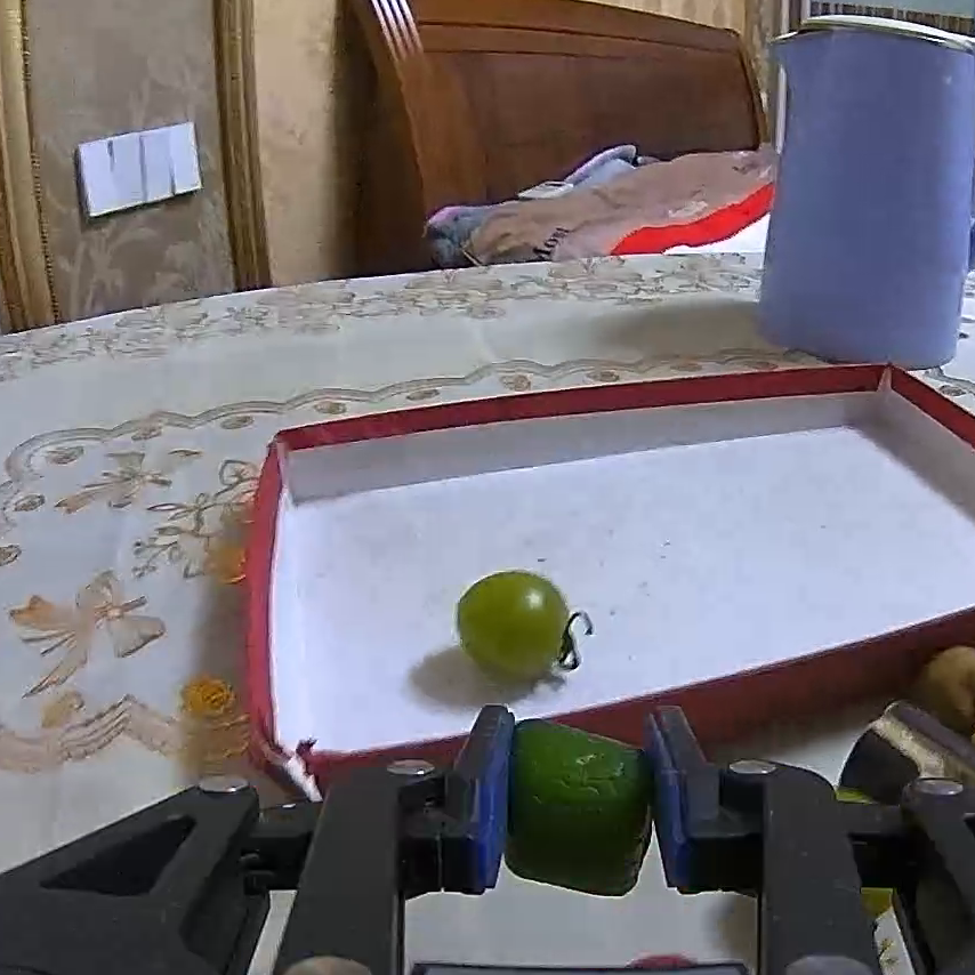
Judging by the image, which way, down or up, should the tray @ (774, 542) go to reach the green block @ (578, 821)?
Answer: down
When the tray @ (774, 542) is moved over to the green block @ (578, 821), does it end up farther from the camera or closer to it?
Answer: closer
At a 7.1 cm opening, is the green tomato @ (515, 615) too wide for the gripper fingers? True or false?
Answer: false
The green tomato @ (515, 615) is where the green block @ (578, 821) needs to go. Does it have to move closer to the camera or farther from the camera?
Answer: farther
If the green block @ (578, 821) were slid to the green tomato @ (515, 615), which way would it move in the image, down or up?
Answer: up
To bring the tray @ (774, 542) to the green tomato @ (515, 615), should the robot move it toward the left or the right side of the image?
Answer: left
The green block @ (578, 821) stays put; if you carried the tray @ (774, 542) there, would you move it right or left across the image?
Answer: left
